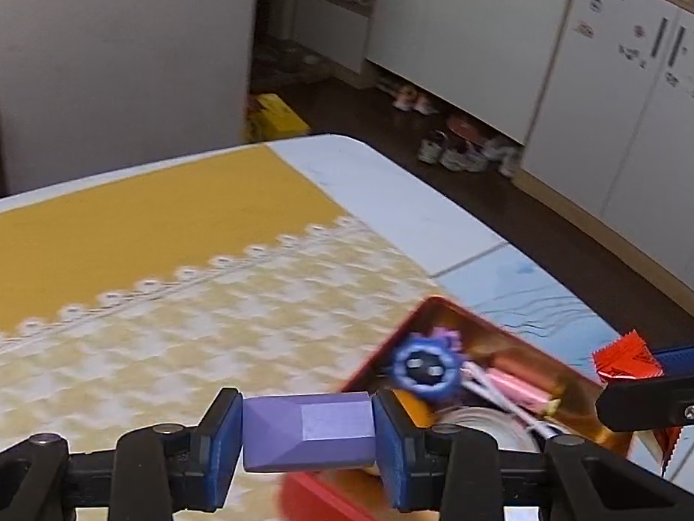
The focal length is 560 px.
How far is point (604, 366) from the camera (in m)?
0.17
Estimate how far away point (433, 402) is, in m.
0.36
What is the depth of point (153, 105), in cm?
129.4
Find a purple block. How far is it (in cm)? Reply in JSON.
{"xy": [289, 432], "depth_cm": 13.3}
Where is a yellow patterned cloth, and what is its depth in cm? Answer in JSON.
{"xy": [281, 314], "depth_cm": 45.5}
